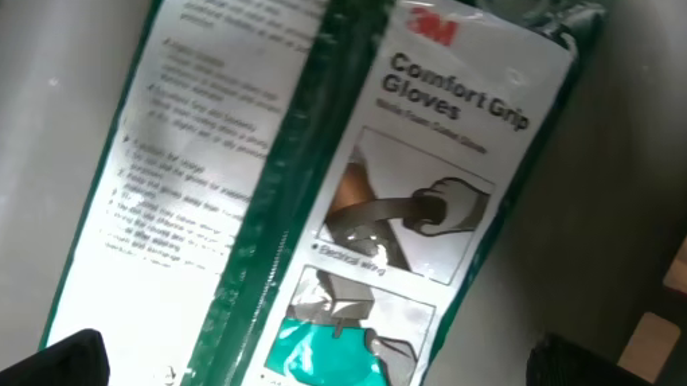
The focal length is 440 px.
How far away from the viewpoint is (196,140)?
0.144 m

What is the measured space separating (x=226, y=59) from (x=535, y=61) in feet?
0.337

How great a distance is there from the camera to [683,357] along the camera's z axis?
134mm

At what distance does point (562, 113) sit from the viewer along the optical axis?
154 mm

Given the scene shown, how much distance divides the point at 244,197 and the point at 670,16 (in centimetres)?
15.1

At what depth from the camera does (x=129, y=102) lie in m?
0.142

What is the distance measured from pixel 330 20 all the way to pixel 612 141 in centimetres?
10.5

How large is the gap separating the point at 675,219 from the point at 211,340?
0.163 m

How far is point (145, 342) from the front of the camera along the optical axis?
14.8 cm

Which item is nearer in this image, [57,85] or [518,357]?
[57,85]

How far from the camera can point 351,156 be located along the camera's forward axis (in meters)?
0.147

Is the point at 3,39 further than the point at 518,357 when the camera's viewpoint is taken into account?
No

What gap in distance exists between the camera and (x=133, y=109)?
142 mm

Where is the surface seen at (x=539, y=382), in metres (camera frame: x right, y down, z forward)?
(0.041, 0.040, 0.094)

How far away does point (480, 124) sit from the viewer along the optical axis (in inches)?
5.87

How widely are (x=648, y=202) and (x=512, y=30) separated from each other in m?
0.076

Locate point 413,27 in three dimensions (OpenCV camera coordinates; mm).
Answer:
(22, -54, 144)

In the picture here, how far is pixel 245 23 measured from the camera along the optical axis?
14.5cm

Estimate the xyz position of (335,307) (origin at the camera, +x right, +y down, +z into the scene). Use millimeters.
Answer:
(-3, 40, 150)

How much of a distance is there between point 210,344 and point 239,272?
2.8 cm
